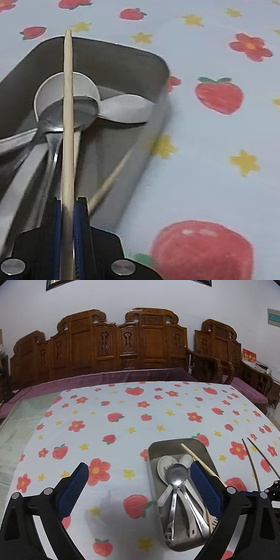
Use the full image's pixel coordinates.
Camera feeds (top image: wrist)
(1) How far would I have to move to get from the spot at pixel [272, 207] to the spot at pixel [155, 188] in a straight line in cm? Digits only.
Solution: 9.5
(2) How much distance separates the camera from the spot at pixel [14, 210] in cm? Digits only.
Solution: 18.5
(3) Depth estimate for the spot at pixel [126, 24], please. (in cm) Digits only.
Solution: 37.2
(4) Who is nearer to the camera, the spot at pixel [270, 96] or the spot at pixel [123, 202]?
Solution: spot at pixel [123, 202]
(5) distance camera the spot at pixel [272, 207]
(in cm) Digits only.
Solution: 21.8
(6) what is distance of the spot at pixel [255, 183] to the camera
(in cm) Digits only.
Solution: 23.1
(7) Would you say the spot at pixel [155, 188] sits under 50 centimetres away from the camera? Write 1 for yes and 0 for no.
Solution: 1
